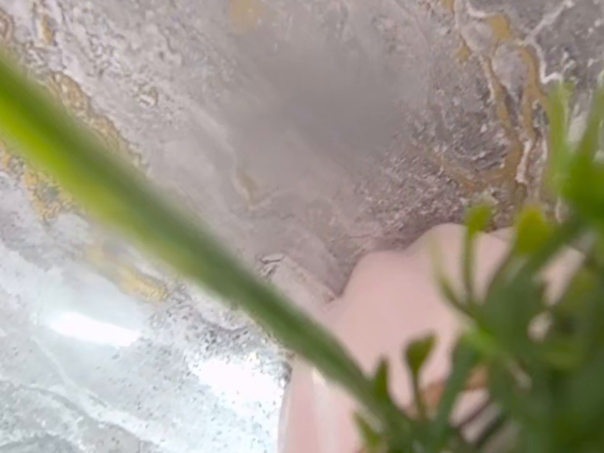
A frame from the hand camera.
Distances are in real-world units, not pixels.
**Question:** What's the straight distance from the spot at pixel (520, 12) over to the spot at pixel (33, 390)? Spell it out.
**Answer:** fifteen centimetres

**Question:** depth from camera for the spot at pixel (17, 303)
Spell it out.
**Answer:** fifteen centimetres

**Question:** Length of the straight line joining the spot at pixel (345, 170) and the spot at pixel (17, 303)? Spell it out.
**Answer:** nine centimetres

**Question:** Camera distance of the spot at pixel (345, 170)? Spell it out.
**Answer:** fourteen centimetres

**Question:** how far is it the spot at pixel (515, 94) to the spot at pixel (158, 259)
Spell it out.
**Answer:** ten centimetres

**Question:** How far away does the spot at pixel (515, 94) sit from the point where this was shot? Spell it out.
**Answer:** fourteen centimetres

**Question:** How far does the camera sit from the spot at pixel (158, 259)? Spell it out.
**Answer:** fifteen centimetres

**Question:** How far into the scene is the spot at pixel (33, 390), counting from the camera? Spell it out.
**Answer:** fifteen centimetres

